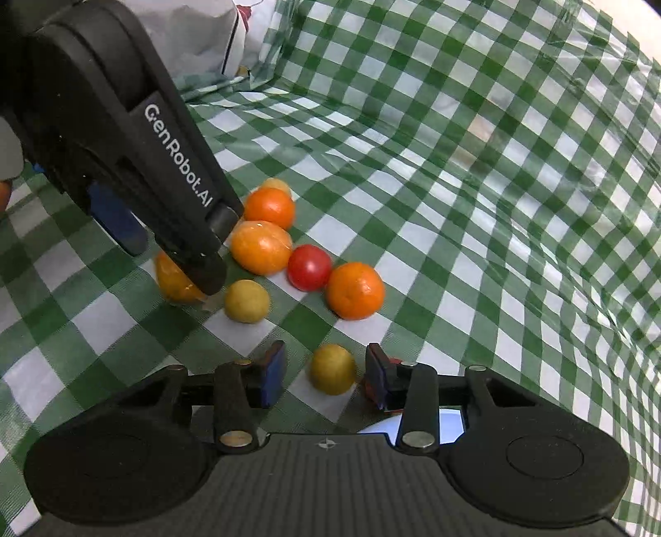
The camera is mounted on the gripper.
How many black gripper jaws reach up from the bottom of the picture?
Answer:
There are two black gripper jaws.
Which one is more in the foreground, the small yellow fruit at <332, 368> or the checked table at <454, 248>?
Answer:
the small yellow fruit
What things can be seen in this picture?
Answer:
There are orange fruits, yellowish-brown round fruits, a red tomato-like fruit, a checked cloth, black gripper parts and a black device with white lettering.
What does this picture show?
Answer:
Small round orange, red and yellowish fruits lie on a green and white checked cloth, with black gripper parts in the foreground and a black device labelled GenRobot at the upper left.
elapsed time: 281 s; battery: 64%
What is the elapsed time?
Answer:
281 s
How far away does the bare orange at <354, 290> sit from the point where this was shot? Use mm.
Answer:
approximately 195 mm
